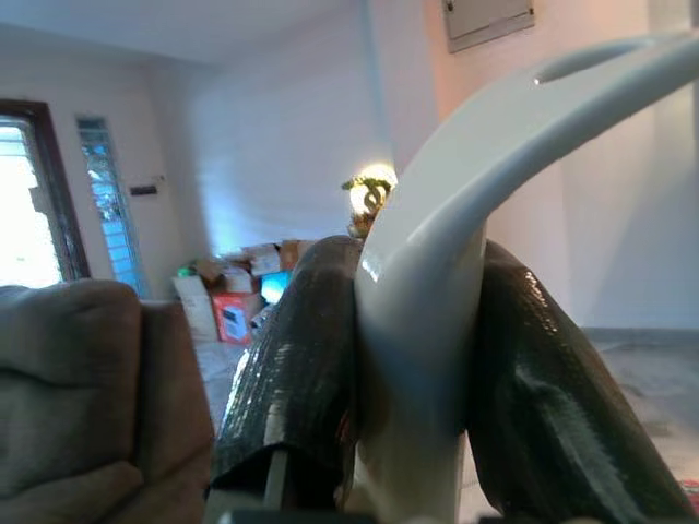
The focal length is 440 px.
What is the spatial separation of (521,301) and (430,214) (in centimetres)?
2.0

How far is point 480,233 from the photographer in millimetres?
59

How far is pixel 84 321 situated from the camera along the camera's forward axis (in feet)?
2.999

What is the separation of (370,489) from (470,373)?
31mm

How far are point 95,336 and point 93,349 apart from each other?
27 millimetres

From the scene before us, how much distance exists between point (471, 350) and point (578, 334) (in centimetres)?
1.5

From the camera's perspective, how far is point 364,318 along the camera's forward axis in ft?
0.215

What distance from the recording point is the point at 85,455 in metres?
0.885

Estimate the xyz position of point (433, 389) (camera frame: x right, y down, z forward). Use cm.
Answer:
(1.3, 2.1, 6.8)

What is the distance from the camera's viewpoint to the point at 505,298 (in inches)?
2.58

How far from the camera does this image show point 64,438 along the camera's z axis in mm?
884

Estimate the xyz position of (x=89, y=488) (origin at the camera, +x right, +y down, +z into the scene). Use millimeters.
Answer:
(-503, 455, 859)

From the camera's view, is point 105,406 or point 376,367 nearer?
point 376,367

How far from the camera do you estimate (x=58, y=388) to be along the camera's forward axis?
36.20 inches

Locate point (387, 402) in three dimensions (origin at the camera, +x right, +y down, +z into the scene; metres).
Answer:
(0.006, 0.023, 0.070)

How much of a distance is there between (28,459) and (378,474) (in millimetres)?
1127

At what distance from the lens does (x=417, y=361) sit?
0.065m

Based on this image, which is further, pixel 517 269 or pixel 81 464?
pixel 81 464

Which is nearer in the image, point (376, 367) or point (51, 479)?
point (376, 367)

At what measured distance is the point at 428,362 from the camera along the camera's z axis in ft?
0.214
